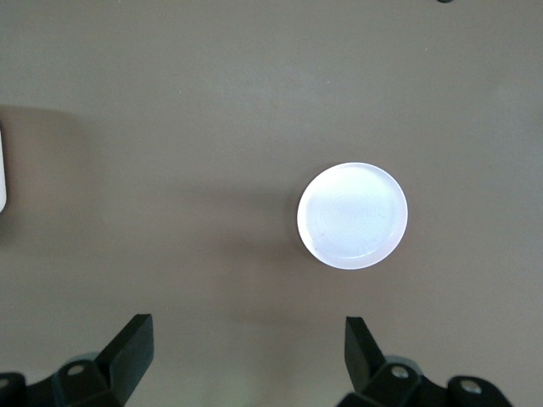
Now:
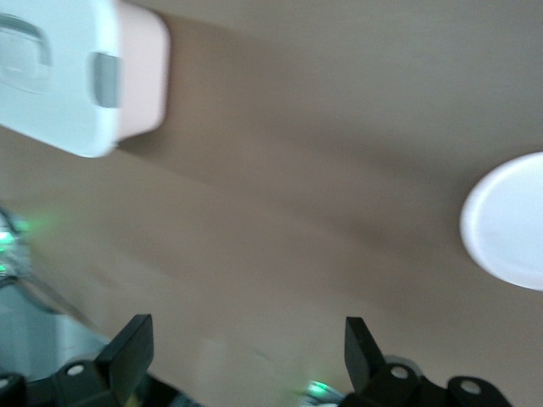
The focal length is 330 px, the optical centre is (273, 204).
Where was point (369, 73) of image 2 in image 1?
[195, 132]
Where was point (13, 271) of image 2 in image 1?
out of view
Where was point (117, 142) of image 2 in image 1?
out of view
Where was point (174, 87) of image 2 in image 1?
[15, 171]
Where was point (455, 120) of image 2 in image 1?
[268, 157]
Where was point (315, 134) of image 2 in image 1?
[164, 189]
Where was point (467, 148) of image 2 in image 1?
[283, 176]
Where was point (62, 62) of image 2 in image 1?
out of view
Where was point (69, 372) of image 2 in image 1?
on the gripper
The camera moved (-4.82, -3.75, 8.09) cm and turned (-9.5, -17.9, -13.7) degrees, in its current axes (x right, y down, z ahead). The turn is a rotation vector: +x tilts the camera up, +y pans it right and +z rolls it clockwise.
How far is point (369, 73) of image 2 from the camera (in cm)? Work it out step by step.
In image 1: (195, 132)
Lens distortion: small
With the camera's turn undone = (195, 132) rotated by (9.5, 17.9, 13.7) degrees = (324, 69)
Shift in x = 324 − 369 = -45 px
Pixels from centre = 324 − 273 = 51 px
Depth = (focal length × move right − pixels from centre × move ahead) ÷ shift = (330 × (-4.82) − 51 × 8.09) ÷ (-45) = (-1590.6 − 412.59) ÷ (-45) = -2003.19 ÷ (-45) = 44.5 cm
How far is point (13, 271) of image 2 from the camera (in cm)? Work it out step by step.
In image 1: out of view, so can't triangulate
Depth by eye ≈ 95.0 cm
